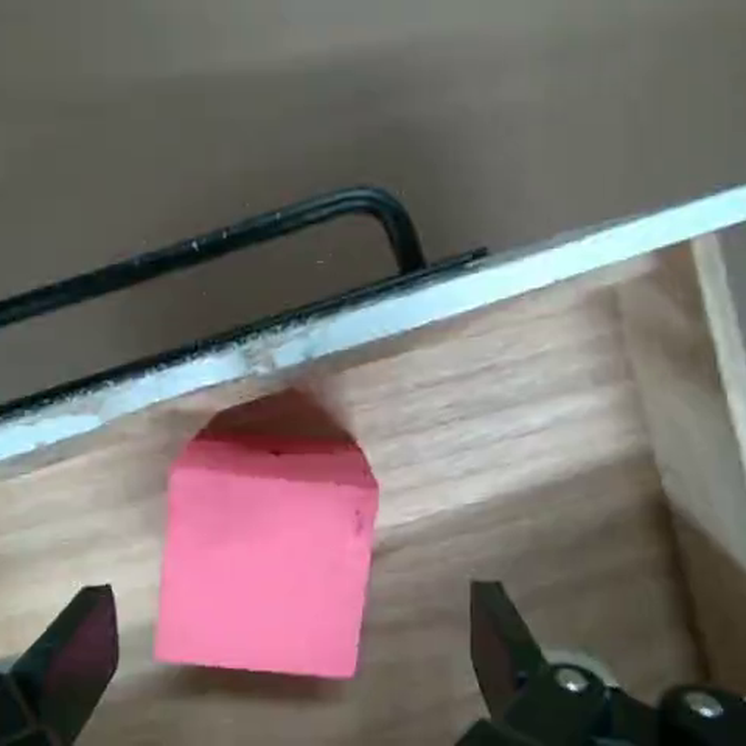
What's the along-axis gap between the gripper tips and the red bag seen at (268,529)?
roughly 1.6cm
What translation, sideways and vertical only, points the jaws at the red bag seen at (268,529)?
0.9cm to the left, then 0.9cm up
